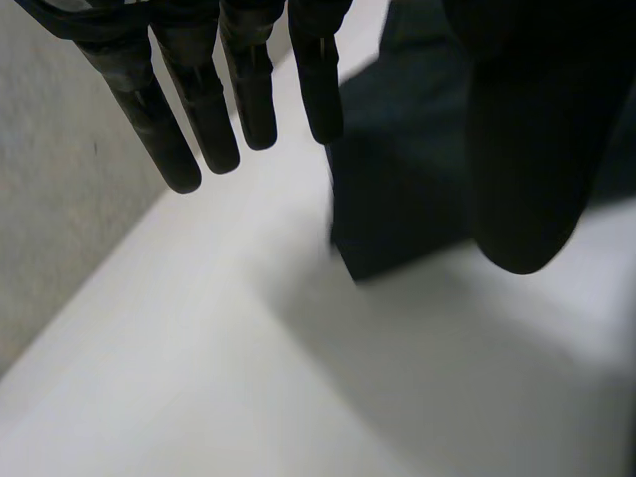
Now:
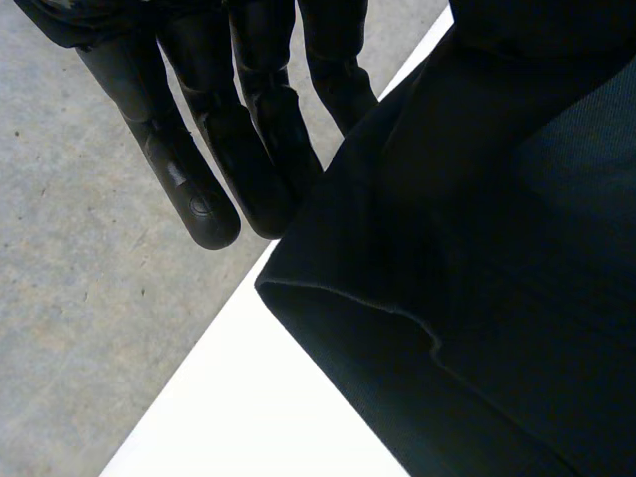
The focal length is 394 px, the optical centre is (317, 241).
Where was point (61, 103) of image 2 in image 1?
out of view
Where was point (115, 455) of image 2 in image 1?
[66, 306]
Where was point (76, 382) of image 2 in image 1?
[23, 231]
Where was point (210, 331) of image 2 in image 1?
[166, 195]
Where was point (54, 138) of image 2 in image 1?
out of view
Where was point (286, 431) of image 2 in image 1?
[242, 268]
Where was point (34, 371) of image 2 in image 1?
out of view
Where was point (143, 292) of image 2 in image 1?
[96, 147]
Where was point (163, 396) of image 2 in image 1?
[116, 253]
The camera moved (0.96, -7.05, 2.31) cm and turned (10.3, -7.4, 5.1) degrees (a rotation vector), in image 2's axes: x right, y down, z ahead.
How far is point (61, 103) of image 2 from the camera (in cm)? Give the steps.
In image 1: out of view, so can't triangulate
Depth by eye ≈ 45.1 cm
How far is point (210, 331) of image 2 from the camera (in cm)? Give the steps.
In image 1: (166, 195)
Lens distortion: small
Without the rotation = (166, 195) rotated by (-10.3, 7.4, -5.1) degrees = (222, 277)
Shift in y = 277 − 331 = -54 px
Pixels from centre = 277 − 241 = 36 px
Depth = (focal length × move down − pixels from centre × move ahead) / shift = (394 × (-7.05) − 36 × 2.31) / (-54) = (-2777.7 − 83.16) / (-54) = -2860.86 / (-54) = 53.0 cm
